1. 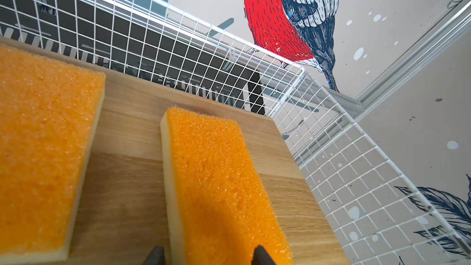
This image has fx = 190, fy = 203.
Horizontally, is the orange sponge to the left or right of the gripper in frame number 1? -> left
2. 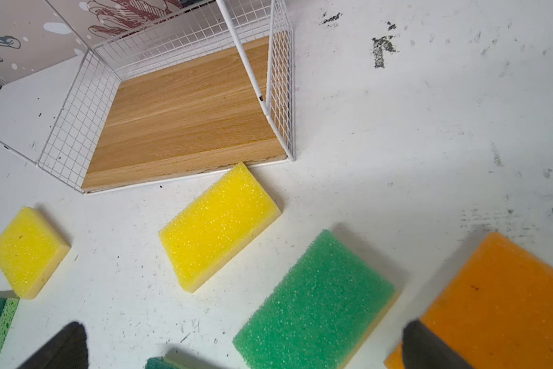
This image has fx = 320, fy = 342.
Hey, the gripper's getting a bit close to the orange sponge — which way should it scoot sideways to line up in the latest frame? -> right
